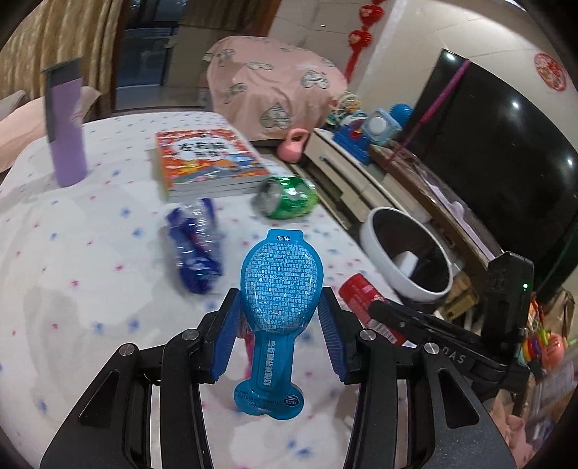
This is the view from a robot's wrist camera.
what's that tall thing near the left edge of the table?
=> a purple cylinder-like container
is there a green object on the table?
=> yes, there is
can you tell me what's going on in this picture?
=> a black gripper is reaching over a white table with a blue flower pattern, with various colourful items on it and a room behind.
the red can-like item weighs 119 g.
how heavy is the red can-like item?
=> it weighs 119 g.
I'm wondering how far the point located at [361, 137] is from the point located at [361, 292]. Answer in cm.
=> approximately 116.7 cm
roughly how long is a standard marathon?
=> a marathon is about 42.2 kilometres long.
